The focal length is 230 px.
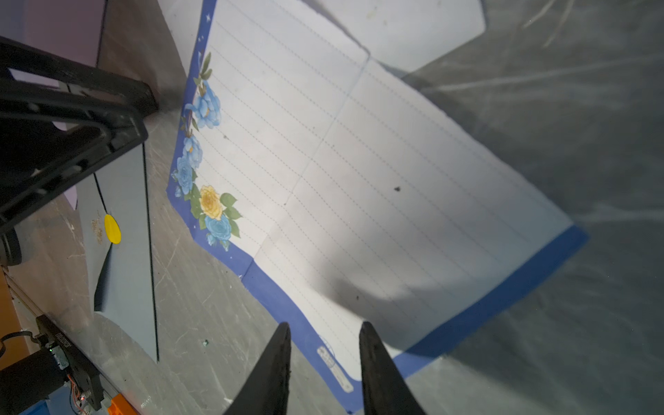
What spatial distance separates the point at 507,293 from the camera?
0.263 feet

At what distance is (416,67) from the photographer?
7.8 cm

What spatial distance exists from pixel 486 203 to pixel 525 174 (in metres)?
0.013

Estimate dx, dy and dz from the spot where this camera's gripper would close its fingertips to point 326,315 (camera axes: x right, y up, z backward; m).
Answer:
(0.000, -0.003, -0.023)

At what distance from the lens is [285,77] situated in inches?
3.94

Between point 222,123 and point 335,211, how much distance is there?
0.075 meters

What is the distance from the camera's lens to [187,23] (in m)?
0.120

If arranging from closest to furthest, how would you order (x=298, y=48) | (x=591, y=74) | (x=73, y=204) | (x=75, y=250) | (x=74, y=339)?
(x=591, y=74)
(x=298, y=48)
(x=73, y=204)
(x=75, y=250)
(x=74, y=339)

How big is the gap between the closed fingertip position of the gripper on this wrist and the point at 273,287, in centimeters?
4.8

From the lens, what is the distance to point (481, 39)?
7.0cm

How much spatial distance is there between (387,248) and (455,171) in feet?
0.123

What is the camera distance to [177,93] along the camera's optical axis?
135 mm

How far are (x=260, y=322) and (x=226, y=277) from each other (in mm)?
34

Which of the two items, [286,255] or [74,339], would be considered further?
[74,339]

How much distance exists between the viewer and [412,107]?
8.1cm

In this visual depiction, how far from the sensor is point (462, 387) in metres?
0.094

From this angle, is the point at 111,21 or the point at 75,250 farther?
the point at 75,250

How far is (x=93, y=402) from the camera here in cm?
33.8

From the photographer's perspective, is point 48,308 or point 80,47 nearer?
point 80,47

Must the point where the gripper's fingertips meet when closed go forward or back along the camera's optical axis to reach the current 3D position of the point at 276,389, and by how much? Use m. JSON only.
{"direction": "back", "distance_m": 0.026}

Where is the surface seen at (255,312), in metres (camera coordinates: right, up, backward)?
(-0.043, -0.063, -0.144)

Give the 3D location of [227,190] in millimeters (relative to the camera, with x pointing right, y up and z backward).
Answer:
(-55, 7, -131)

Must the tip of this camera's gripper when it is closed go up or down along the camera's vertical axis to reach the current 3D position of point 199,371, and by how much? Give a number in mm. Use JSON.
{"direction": "down", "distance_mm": 79}

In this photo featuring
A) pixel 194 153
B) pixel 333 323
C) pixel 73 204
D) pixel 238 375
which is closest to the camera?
pixel 333 323

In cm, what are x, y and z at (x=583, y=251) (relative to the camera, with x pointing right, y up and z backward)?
(7.7, -1.4, -6.9)

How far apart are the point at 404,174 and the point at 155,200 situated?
0.173m

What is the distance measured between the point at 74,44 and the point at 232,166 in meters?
0.175
